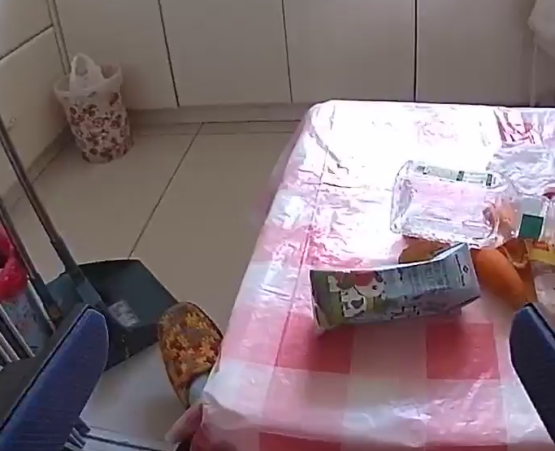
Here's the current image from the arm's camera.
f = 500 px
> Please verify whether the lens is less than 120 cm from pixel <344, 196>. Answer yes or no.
Yes.
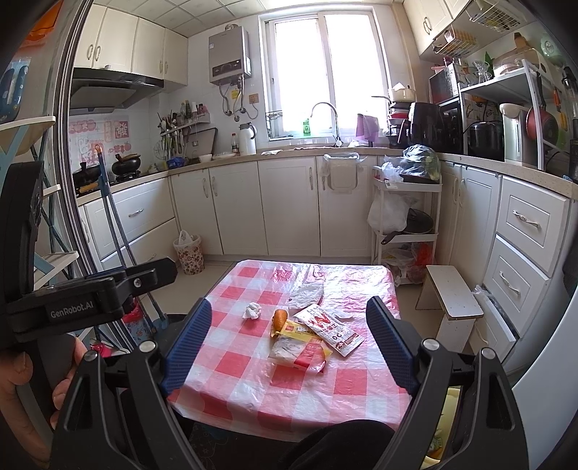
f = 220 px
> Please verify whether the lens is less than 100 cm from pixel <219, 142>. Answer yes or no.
No.
